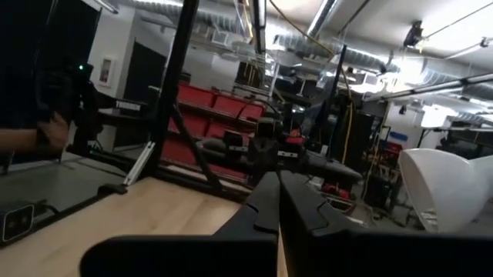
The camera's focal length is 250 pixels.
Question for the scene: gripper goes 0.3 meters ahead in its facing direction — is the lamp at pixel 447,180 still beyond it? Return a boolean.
false

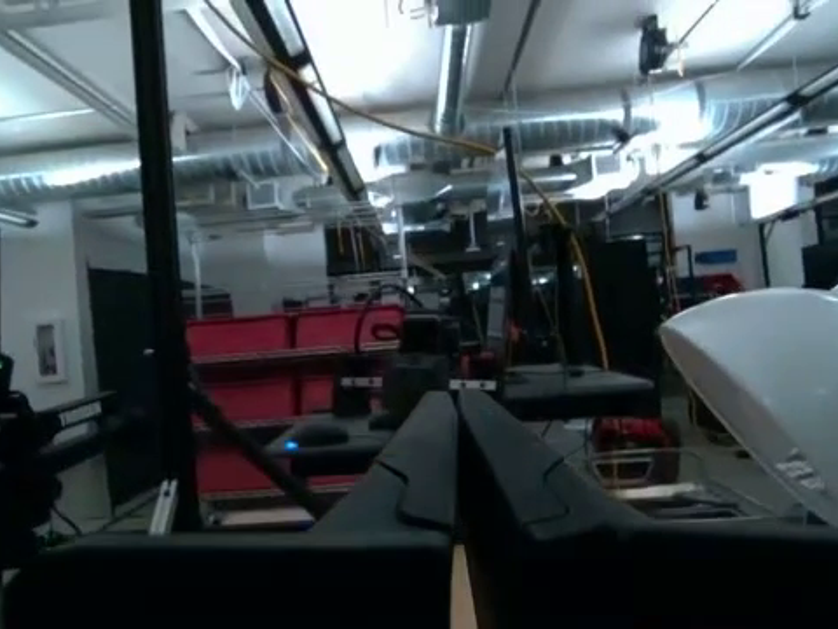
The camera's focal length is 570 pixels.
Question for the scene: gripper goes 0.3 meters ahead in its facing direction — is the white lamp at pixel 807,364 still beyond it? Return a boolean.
false

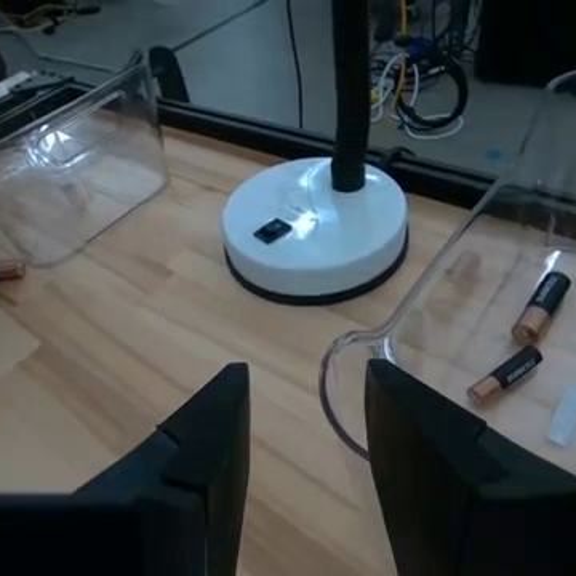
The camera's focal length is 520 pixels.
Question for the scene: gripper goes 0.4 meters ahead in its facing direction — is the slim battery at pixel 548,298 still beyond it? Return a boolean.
false

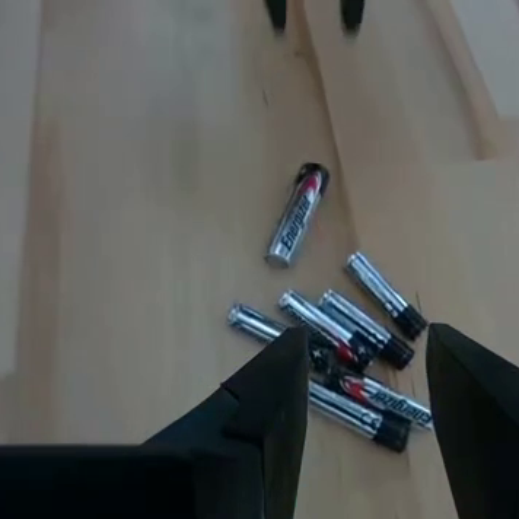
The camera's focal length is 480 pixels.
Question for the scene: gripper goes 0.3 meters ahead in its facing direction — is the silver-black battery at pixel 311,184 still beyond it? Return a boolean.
false

